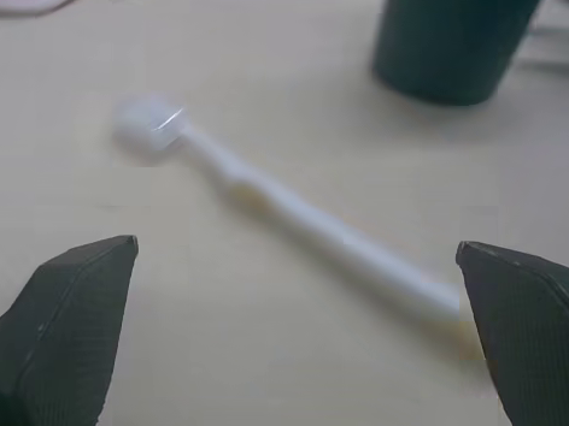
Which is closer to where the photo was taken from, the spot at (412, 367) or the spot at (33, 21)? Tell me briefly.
Going with the spot at (412, 367).
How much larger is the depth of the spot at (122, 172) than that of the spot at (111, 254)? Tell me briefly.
9.2 centimeters behind.
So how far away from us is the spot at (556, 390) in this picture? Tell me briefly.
About 6.9 centimeters from the camera.
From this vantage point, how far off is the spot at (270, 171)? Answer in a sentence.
I'd estimate 18.2 centimeters.
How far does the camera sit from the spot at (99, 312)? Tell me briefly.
7.8 centimeters from the camera.
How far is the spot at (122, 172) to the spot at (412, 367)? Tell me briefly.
Just about 12.2 centimeters.
